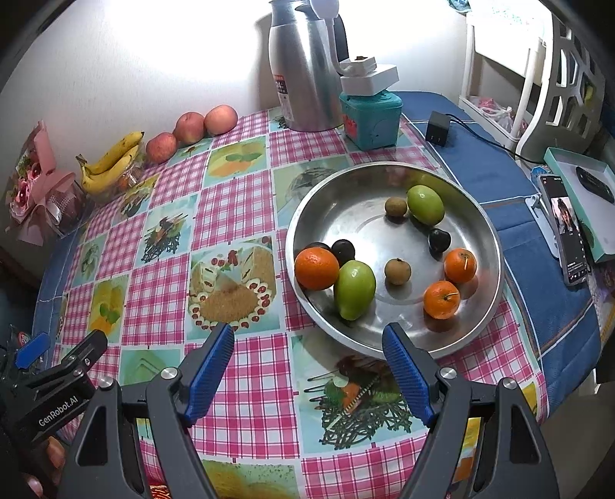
how far away is the round steel bowl at [346, 191] from the point at [281, 106]
They're about 24.1 cm apart.
How much deeper does the point at [224, 238] sit in the image than the point at [237, 319]?
Approximately 5.5 cm.
Report the depth value at the round steel bowl at [346, 191].
About 27.5 cm.
Work out whether the point at [295, 380] or the point at [281, 106] is the more distant one.
the point at [281, 106]
The point at [153, 220] closer than the point at [211, 278]?
no
Give the 3D distance separating the point at [224, 238] and the point at [153, 220].
17.0 cm
Measure the straight-line distance from the point at [359, 71] to the point at [295, 380].
They're about 36.3 cm apart.
